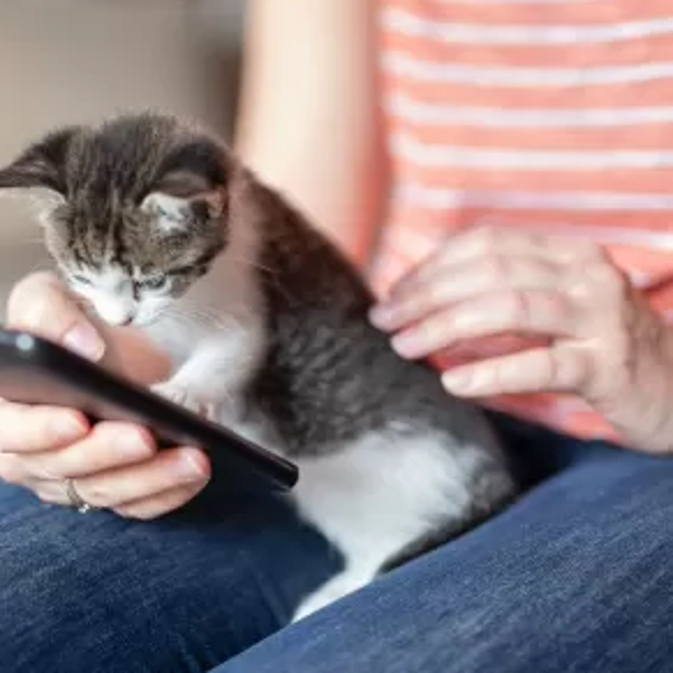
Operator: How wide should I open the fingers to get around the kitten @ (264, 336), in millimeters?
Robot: 79
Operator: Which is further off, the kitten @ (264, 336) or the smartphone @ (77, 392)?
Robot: kitten
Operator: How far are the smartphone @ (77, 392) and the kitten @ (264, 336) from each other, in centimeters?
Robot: 14.8
